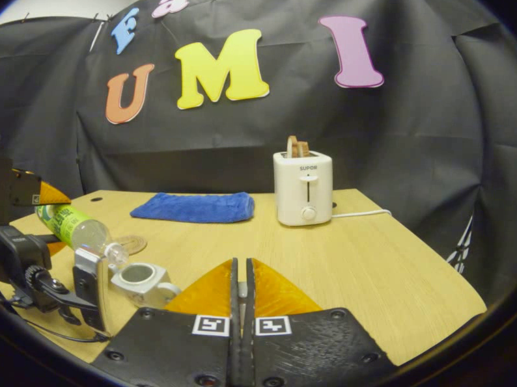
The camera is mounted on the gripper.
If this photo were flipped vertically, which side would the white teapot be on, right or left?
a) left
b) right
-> a)
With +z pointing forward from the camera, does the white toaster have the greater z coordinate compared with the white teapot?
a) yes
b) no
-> a)
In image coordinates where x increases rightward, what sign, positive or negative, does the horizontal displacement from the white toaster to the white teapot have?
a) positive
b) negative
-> b)
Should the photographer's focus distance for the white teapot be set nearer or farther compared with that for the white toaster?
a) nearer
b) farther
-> a)
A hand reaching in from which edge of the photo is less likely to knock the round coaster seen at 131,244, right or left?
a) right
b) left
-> a)
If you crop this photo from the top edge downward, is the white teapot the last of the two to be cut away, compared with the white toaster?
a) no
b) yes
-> b)
